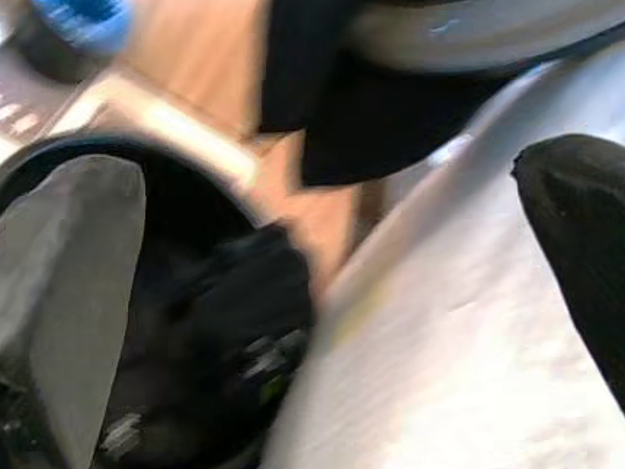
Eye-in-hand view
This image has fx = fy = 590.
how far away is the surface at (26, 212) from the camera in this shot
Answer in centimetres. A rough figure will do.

Roughly 7 cm.

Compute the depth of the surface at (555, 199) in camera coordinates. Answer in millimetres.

Roughly 91 mm.

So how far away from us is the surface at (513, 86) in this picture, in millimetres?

Roughly 324 mm.

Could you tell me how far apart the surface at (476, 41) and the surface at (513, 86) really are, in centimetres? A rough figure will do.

Roughly 5 cm.

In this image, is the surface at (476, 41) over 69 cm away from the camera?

No.

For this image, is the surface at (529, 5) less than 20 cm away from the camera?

No.

